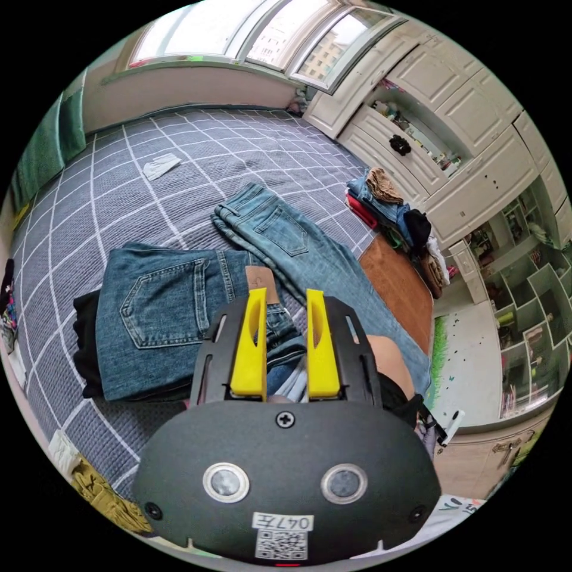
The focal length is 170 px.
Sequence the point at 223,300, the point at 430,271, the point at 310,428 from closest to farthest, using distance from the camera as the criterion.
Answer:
1. the point at 310,428
2. the point at 223,300
3. the point at 430,271

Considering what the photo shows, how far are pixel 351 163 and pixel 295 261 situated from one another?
1921 millimetres

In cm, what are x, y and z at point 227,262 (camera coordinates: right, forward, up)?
(-17.0, 46.1, 7.9)

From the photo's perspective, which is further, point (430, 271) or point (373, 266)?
point (430, 271)

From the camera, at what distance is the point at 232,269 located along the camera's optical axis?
0.458 meters

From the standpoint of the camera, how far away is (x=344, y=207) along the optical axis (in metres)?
1.056

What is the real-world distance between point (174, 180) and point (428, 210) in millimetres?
2508

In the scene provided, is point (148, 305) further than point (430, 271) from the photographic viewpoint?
No

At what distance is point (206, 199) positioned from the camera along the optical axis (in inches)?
22.83

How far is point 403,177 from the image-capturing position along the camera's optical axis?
58.22 inches

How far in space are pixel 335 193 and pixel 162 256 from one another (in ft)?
3.861

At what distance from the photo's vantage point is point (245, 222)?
564 mm

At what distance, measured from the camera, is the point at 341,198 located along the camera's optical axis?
43.29 inches

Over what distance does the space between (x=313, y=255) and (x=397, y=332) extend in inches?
23.67

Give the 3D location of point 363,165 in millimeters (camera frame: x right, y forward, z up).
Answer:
(990, 1695, 1619)

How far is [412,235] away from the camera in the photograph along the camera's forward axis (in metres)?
1.073

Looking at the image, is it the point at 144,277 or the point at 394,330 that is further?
the point at 394,330

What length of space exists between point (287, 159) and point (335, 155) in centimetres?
96.3

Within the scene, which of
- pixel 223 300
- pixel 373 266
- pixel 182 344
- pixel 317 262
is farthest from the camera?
pixel 373 266

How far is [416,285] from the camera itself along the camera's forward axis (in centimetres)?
114.0

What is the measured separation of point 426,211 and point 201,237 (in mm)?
2382

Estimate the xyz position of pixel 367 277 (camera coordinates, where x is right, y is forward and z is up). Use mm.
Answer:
(408, 791, 60)

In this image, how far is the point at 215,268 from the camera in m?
0.434
